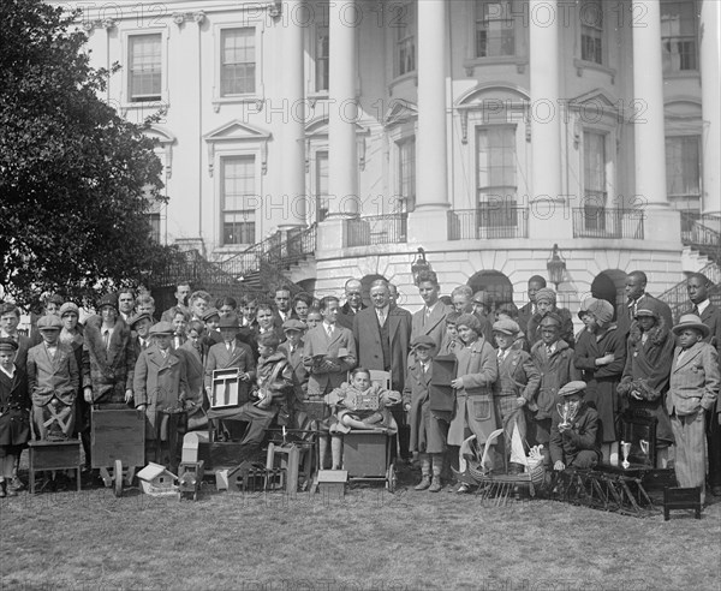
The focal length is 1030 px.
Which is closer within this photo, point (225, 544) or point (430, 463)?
point (225, 544)

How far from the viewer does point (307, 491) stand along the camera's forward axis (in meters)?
11.3

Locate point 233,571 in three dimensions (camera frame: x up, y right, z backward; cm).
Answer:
(-216, -99, -809)

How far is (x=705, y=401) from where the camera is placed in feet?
34.0

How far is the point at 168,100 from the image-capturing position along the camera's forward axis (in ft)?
117

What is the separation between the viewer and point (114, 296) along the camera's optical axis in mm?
13609

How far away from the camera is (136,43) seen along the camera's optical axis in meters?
36.2

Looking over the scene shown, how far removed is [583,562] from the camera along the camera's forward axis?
27.3ft

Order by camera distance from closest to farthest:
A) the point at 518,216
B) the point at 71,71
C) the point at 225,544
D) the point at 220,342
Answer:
the point at 225,544
the point at 220,342
the point at 71,71
the point at 518,216

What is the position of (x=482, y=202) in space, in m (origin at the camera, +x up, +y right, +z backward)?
(2.78, 3.63, -30.78)

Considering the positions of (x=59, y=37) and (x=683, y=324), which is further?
(x=59, y=37)

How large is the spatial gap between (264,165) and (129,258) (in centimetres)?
1351

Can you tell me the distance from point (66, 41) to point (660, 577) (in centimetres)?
1743

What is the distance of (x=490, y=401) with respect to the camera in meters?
11.3

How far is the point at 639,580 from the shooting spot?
25.8 ft

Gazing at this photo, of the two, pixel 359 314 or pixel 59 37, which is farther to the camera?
pixel 59 37

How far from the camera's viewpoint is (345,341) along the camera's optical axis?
12.5 m

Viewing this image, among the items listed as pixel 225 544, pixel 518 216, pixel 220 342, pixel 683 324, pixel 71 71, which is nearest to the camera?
pixel 225 544

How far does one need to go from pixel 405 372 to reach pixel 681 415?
3536 mm

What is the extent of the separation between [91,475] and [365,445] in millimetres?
3315

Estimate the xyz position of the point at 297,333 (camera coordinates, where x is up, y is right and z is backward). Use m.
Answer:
(-0.47, -0.79, -12.91)

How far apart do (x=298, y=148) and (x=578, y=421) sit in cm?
2301

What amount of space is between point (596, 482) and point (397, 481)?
2595 mm
